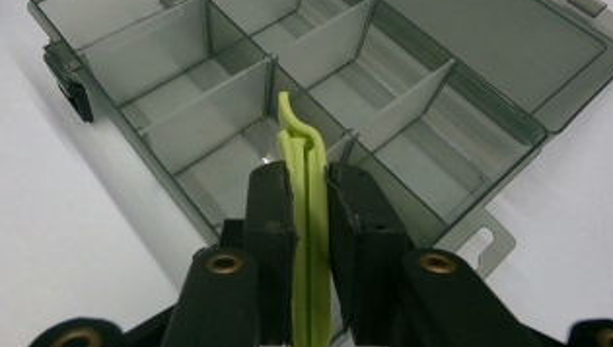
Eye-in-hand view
Q: Work out how far the open grey compartment box at (485, 41) is from the camera's viewpoint. Answer in centimetres. A rough figure will do. Reply in plain English.
A: The estimated depth of the open grey compartment box at (485, 41) from the camera is 25 centimetres.
Q: Work out how far the spot at pixel (16, 127) is from the camera's viewpoint. Answer in centimetres. A rough figure will do. Reply in plain English.
A: The estimated depth of the spot at pixel (16, 127) from the camera is 19 centimetres.
Q: Work out how far the spot at pixel (174, 84) is from the camera's viewpoint. Answer in centimetres. A rough figure will do. Reply in plain English.
A: The estimated depth of the spot at pixel (174, 84) from the camera is 21 centimetres.
Q: Work out how far the spot at pixel (337, 86) is from the camera's viewpoint. Answer in centimetres. A rough figure will do. Reply in plain English.
A: The estimated depth of the spot at pixel (337, 86) from the camera is 23 centimetres.
Q: Work out how far the spot at pixel (86, 192) is from the camera's viewpoint. Answer in centimetres. A rough figure will do. Reply in plain English.
A: The estimated depth of the spot at pixel (86, 192) from the camera is 18 centimetres.
Q: Work out how far the spot at pixel (396, 283) is from the camera's viewpoint. Answer in centimetres. A rough figure will do. Reply in plain English.
A: The estimated depth of the spot at pixel (396, 283) from the camera is 7 centimetres.
Q: From this vantage point, how far off is the spot at pixel (67, 283) (centimetres)? A rough figure will do. Reply in plain English.
A: Relative to the camera, the spot at pixel (67, 283) sits at a depth of 16 centimetres.
